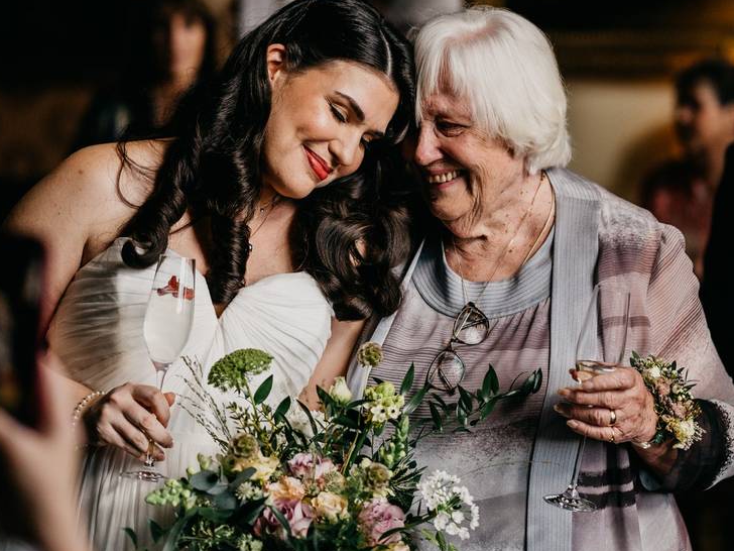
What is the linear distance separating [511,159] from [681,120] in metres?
2.95

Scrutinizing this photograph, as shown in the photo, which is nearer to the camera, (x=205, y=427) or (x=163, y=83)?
(x=205, y=427)

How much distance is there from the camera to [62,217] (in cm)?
210

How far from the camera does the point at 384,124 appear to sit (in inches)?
84.3

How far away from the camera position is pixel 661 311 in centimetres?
207

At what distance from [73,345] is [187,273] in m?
0.44

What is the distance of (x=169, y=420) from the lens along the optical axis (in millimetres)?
2013

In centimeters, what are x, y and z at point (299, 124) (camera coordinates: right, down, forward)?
(-14, -32, 212)

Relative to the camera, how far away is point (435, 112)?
216 centimetres

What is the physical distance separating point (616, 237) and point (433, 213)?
1.29 feet

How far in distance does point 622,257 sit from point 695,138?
2960 millimetres

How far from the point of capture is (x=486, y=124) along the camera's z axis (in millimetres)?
2107

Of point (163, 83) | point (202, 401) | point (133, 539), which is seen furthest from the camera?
point (163, 83)

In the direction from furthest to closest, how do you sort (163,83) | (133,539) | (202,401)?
(163,83)
(202,401)
(133,539)

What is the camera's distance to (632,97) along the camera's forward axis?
5.54 meters

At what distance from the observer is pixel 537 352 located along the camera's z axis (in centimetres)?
207

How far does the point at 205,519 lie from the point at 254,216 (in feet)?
2.81

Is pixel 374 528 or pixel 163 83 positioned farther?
pixel 163 83

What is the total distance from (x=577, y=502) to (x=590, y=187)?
2.35 ft

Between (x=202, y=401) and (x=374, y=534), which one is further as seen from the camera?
(x=202, y=401)

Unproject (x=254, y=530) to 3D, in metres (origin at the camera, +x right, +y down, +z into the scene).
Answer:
(-0.18, 0.40, 1.58)

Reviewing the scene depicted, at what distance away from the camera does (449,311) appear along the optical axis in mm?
2178

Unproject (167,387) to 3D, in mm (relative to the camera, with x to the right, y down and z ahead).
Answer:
(-403, 226, 2009)
